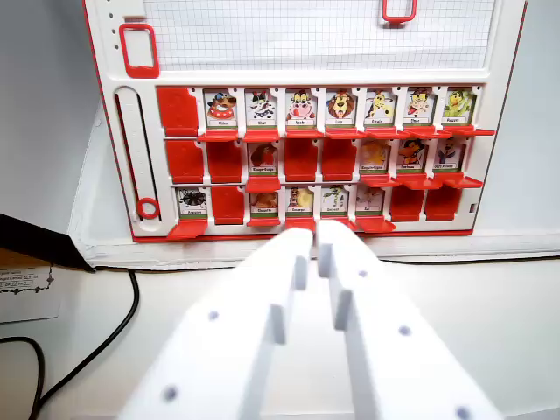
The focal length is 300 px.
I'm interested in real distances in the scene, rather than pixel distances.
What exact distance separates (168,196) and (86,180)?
121 mm

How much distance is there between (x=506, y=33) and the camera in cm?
22.1

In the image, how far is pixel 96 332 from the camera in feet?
0.86

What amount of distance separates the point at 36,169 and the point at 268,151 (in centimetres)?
20.0

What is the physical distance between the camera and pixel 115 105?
238 mm

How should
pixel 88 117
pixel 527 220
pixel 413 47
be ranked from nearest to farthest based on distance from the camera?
pixel 413 47, pixel 527 220, pixel 88 117

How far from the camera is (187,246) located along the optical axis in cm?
28.4

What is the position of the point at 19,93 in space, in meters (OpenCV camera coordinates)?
(-0.215, -0.087, 0.248)

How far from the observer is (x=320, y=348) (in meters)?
0.27

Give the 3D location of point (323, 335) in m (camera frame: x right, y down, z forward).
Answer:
(0.038, 0.123, 0.272)

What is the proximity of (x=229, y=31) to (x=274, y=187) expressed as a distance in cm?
11.8

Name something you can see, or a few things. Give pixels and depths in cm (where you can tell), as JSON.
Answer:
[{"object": "red ring slider", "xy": [148, 208]}, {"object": "black cable", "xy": [114, 337]}, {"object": "printed card", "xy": [26, 293], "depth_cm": 27.6}]

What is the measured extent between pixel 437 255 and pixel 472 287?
4.3cm

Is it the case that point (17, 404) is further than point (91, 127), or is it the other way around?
point (91, 127)

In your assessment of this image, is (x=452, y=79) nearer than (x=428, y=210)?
Yes

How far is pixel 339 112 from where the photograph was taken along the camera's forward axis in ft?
0.81

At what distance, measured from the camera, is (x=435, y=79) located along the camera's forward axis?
0.771 feet

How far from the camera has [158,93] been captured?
0.23 m
